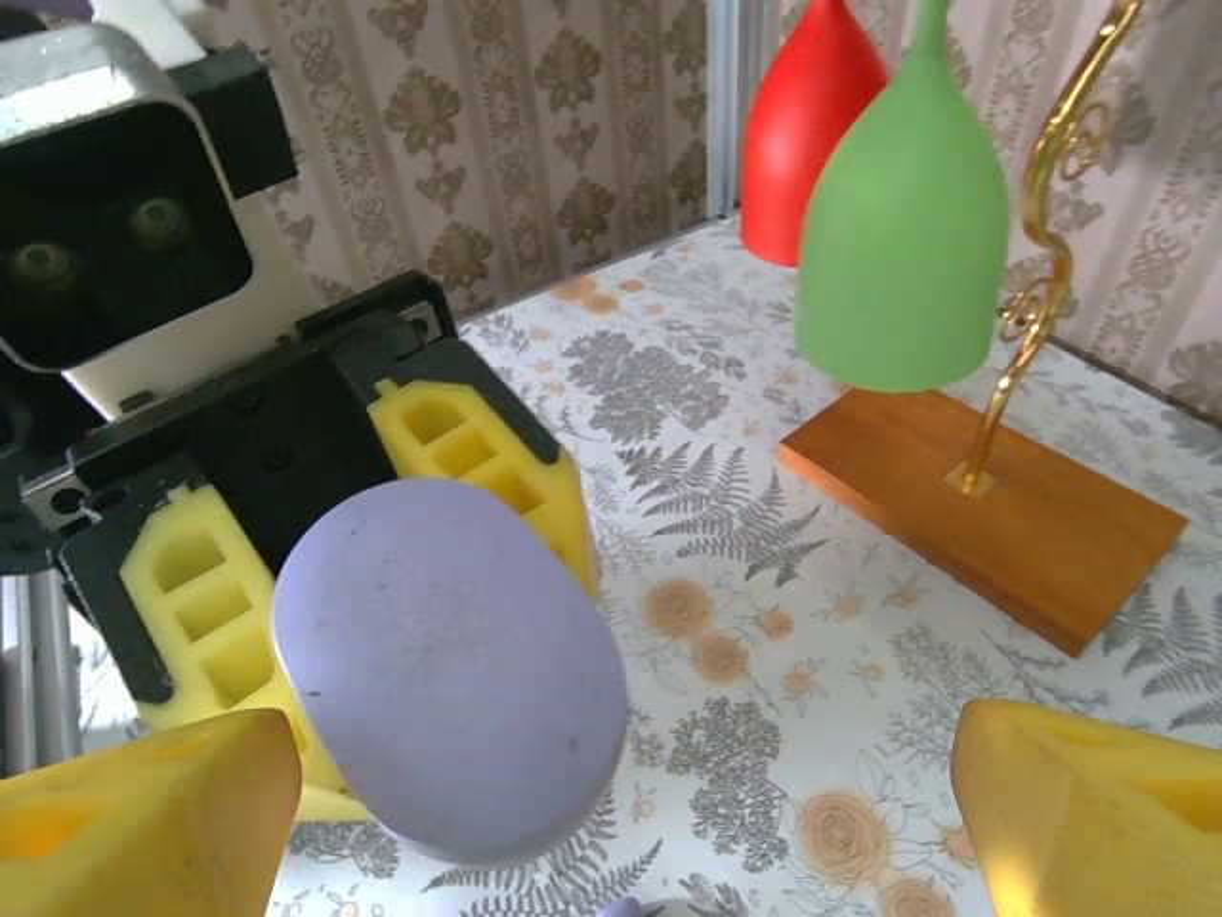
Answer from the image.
Q1. What's the end-to-end length of the small lavender oval case?
A1. 2 inches.

